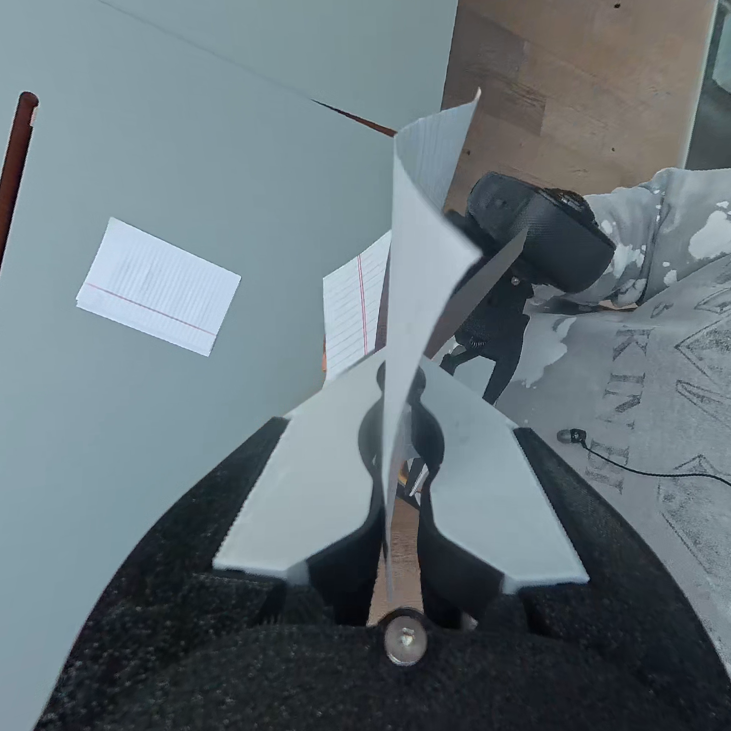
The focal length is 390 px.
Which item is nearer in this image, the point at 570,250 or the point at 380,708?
the point at 380,708

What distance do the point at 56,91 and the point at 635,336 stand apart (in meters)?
0.773

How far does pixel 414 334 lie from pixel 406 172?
0.038m

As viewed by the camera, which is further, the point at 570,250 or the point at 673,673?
the point at 570,250

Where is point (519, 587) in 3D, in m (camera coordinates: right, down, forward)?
(0.025, 0.036, 0.058)

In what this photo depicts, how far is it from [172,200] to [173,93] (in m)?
0.151

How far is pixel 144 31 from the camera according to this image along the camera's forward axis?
61.4cm

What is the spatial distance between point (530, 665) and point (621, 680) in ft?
0.036

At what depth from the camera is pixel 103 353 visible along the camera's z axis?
0.607m

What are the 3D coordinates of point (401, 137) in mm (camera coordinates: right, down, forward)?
(11, -63, 112)

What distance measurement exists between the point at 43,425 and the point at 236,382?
0.859 feet

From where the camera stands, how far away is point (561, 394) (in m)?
0.325

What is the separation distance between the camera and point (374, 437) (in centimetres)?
10.4

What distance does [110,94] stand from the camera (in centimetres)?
60.5

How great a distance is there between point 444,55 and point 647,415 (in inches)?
29.90

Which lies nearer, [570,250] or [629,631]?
[629,631]

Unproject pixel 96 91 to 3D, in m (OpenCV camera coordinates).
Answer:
(-0.364, -0.374, 0.601)

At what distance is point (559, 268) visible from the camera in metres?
0.142

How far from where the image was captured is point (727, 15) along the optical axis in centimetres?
180.5

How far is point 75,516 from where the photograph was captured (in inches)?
23.71

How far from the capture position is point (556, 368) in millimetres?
340
